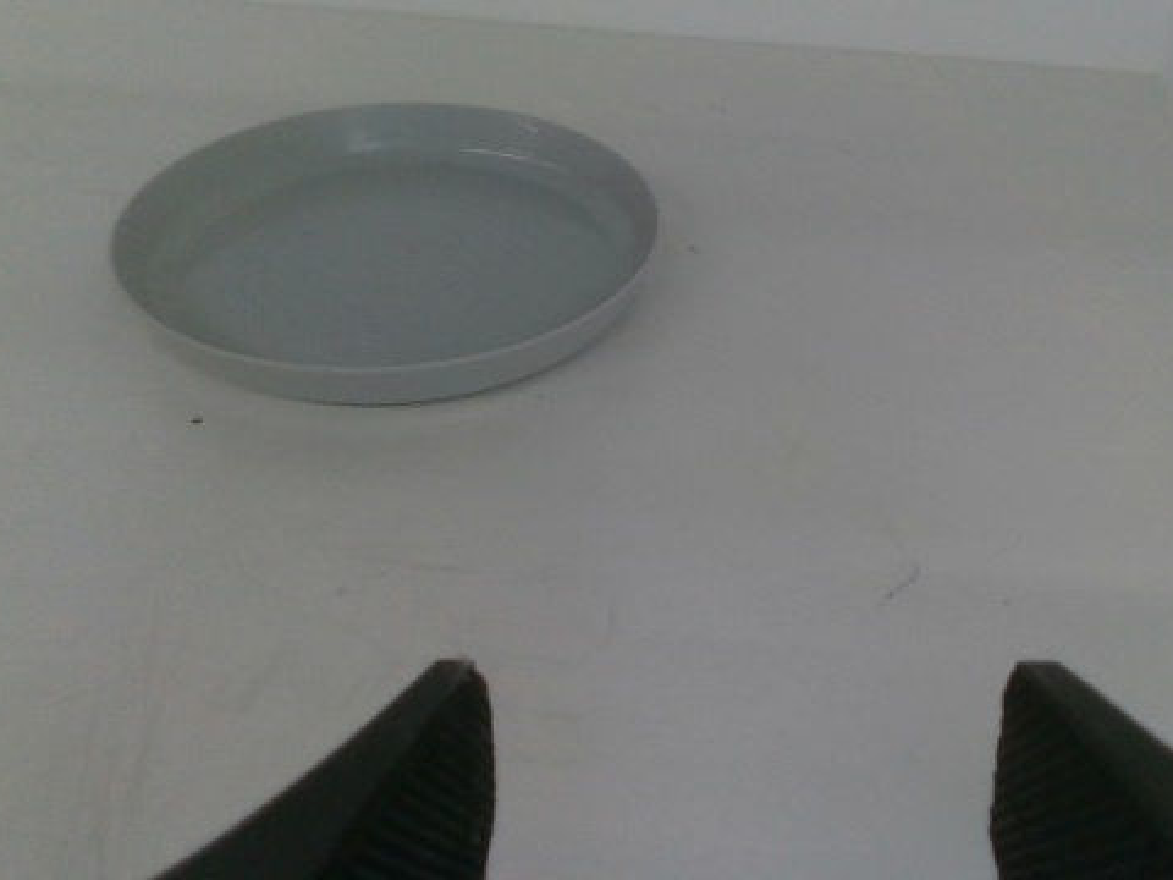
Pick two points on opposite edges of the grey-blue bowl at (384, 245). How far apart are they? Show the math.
Real size ≈ 17.9 cm
Edge pixels: (113, 254), (648, 254)
Size in pixels = 648 − 113 = 535 px
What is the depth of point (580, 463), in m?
0.334
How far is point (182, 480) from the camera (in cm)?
31.9
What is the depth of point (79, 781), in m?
0.246
